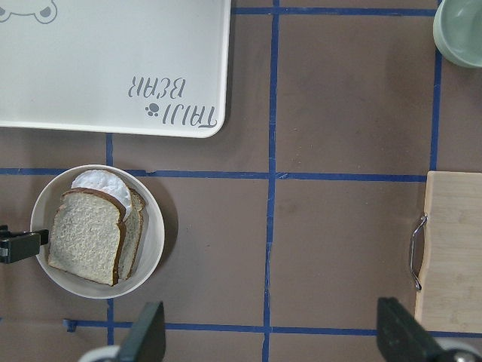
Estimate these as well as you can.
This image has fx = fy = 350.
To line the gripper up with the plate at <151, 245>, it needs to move 15 centimetres left.
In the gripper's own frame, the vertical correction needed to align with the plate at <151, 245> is 7 centimetres down.
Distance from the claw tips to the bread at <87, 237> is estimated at 41 centimetres.
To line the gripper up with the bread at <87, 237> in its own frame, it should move 23 centimetres left and 5 centimetres down.
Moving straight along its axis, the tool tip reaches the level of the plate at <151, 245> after 36 centimetres.
